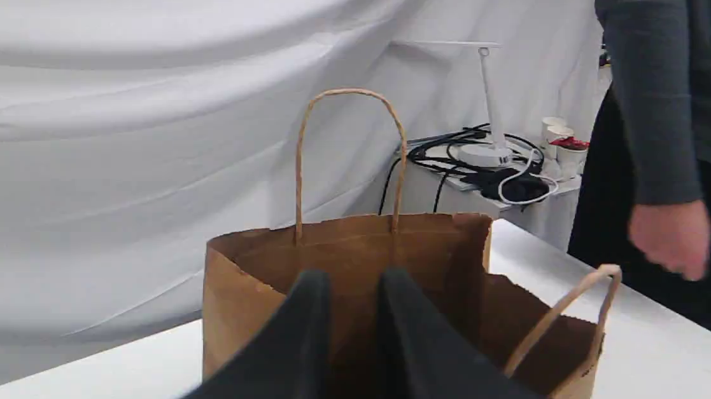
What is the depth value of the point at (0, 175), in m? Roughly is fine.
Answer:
The depth is 0.98 metres.
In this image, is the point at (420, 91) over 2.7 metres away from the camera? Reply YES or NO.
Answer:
NO
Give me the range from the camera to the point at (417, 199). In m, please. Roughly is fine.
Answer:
Roughly 1.58 metres.
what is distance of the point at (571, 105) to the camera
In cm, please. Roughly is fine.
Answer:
That's 187 centimetres.
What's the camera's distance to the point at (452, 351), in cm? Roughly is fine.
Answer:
Looks like 9 centimetres.
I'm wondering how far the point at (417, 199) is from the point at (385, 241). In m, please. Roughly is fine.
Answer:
About 1.18 metres, straight-line.
